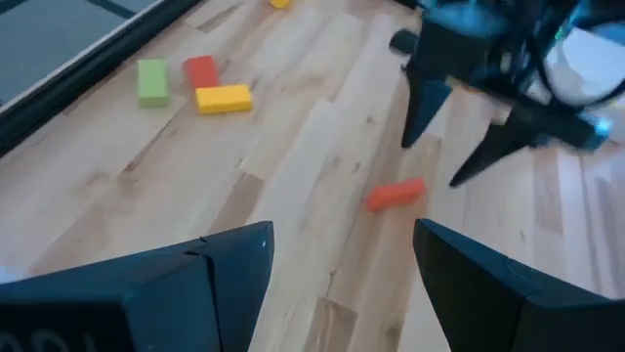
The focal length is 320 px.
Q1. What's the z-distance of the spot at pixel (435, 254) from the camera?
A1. Approx. 90 millimeters.

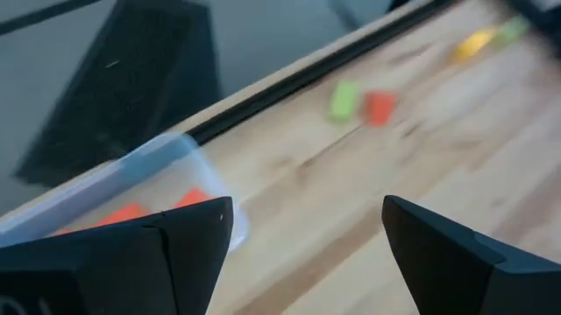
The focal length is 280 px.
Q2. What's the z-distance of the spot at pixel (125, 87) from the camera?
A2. Approx. 697 millimeters.

